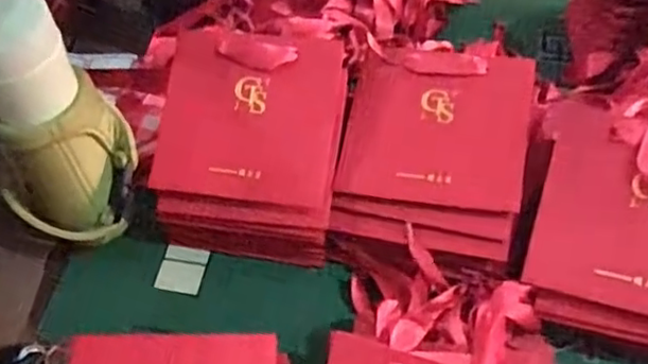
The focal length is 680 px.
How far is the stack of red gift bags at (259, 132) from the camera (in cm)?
57.3
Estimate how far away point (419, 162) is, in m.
0.513
